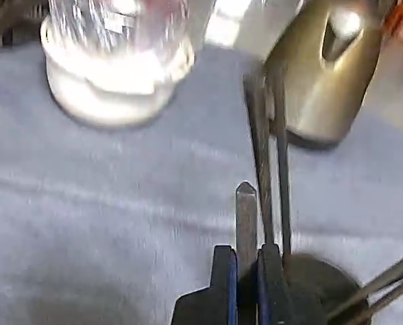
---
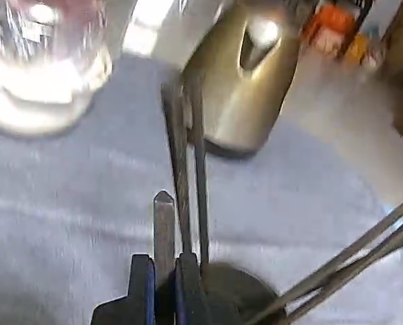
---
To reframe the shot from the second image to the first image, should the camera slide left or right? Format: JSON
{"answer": "left"}
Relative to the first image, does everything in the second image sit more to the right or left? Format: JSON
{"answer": "left"}
